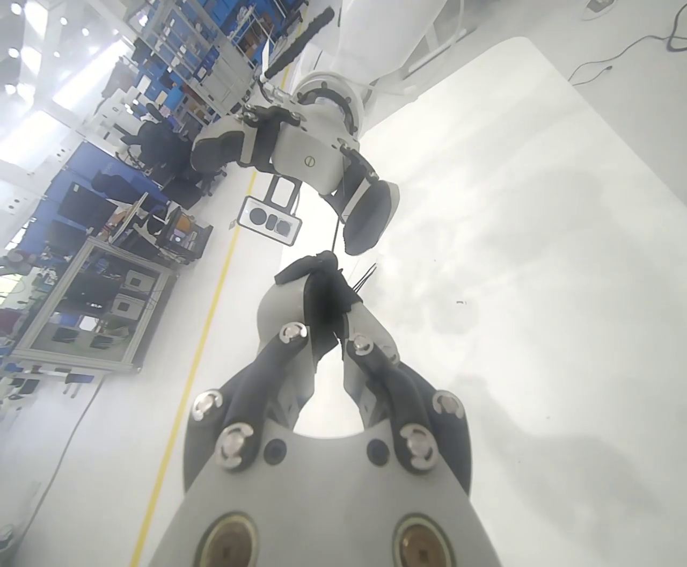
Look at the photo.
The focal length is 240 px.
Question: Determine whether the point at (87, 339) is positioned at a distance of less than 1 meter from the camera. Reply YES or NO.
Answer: NO

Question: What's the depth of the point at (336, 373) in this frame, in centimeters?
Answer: 39.1

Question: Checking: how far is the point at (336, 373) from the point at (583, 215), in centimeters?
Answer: 37.9

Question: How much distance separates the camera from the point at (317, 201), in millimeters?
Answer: 637

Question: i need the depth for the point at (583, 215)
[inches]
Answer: 10.8

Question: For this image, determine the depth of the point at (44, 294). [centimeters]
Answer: 227.6

